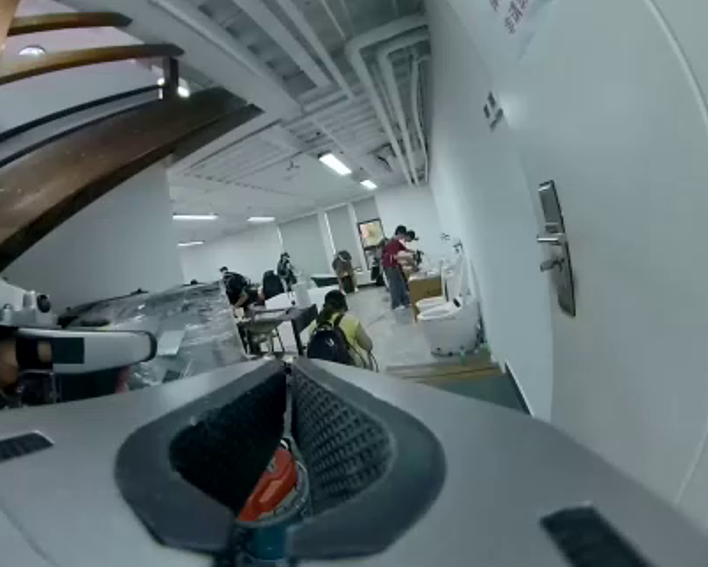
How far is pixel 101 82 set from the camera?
1.388m

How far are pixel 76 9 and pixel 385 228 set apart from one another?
4.993m

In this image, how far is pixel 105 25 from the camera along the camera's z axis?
1.633ft

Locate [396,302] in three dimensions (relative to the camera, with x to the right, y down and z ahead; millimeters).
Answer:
(772, 358, 5085)

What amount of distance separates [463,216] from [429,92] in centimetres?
124.2

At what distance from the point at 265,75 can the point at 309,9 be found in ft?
1.819

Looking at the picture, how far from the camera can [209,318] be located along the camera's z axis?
1124 mm

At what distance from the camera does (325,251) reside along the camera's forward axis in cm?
512.8

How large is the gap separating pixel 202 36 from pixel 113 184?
1425mm

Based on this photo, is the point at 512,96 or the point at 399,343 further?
the point at 399,343

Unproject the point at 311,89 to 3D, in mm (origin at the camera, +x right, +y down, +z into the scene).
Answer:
(-286, -1598, 1847)

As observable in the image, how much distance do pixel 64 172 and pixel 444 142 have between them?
2819mm

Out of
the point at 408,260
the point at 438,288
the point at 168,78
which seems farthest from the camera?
the point at 408,260

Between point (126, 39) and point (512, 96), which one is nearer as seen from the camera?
point (512, 96)

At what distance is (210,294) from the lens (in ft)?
3.918

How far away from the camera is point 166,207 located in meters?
2.305

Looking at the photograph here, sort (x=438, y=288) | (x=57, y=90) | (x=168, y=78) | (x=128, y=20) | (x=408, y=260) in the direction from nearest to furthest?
(x=128, y=20)
(x=57, y=90)
(x=168, y=78)
(x=438, y=288)
(x=408, y=260)

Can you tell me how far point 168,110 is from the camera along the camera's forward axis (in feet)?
3.133

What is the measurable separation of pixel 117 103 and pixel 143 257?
5.556 feet

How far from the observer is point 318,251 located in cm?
515.0

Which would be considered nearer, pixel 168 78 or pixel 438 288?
pixel 168 78

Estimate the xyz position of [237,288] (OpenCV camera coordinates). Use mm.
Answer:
(-1511, 109, 3334)

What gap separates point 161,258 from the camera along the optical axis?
7.427 ft
